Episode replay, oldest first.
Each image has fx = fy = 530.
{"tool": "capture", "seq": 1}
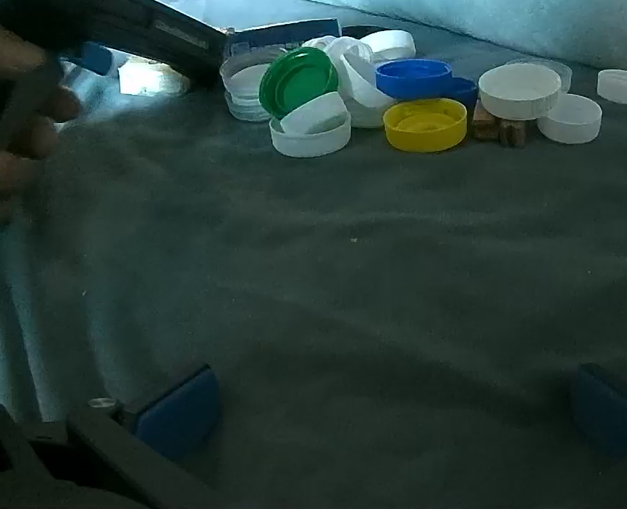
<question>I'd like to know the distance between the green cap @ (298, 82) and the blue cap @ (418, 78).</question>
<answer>5.2 cm</answer>
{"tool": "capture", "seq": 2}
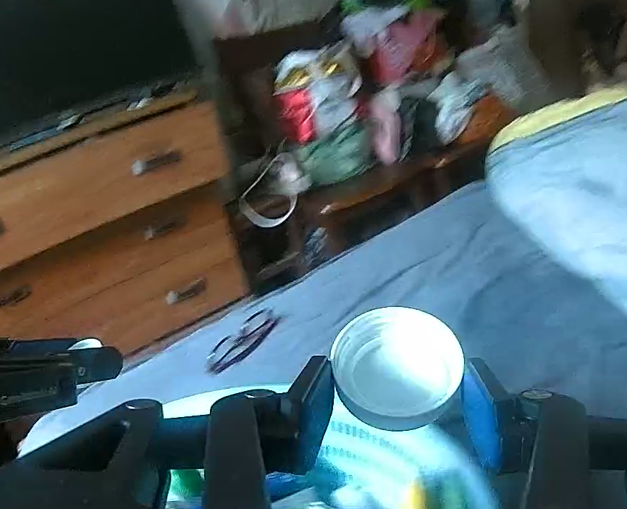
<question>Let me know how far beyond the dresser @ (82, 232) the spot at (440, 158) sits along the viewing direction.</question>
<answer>54.5 cm</answer>
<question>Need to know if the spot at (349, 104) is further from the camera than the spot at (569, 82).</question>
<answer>Nope</answer>
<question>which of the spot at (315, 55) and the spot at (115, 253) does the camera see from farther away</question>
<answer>The spot at (315, 55)</answer>
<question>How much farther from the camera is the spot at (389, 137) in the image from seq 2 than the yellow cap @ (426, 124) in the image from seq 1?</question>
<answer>156.7 cm</answer>
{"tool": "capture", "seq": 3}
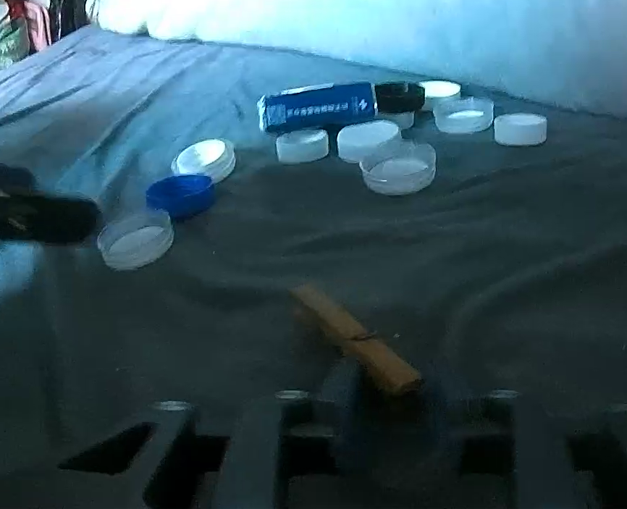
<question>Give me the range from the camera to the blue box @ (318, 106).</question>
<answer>32.9 cm</answer>
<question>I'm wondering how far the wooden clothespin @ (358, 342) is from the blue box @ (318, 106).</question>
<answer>19.3 cm</answer>
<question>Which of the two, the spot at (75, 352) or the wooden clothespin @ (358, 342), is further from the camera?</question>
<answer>The spot at (75, 352)</answer>
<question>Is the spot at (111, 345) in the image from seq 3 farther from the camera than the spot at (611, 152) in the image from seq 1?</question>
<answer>Yep</answer>
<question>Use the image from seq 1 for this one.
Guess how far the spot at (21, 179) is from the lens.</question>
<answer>22.1 cm</answer>
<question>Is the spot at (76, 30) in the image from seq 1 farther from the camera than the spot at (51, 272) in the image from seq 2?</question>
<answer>Nope</answer>
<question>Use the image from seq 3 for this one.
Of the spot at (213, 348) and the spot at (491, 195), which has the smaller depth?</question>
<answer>The spot at (213, 348)</answer>
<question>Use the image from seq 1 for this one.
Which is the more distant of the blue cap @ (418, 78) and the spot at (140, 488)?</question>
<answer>The blue cap @ (418, 78)</answer>
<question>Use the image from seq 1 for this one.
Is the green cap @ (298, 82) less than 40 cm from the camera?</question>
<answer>Yep</answer>
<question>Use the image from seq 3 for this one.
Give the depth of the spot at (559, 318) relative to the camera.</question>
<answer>17.8 cm</answer>
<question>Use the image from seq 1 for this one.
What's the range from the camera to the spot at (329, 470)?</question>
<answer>12.1 cm</answer>
